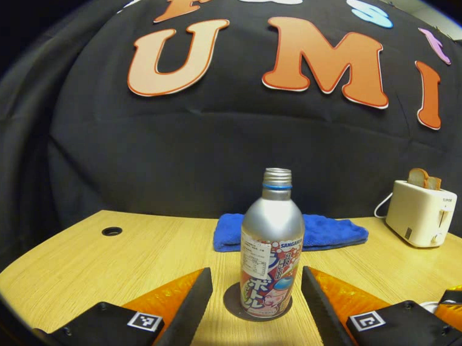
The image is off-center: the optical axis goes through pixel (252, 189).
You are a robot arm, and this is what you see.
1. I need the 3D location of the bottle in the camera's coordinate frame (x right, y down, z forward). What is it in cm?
(1.7, 2.9, 15.5)
